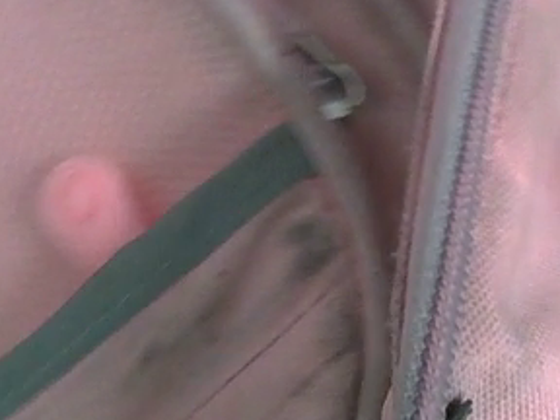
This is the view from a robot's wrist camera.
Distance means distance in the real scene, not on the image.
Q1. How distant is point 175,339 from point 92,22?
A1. 96 millimetres

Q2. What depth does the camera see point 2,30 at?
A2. 229 millimetres

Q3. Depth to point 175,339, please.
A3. 204 millimetres

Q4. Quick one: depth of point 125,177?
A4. 217 millimetres

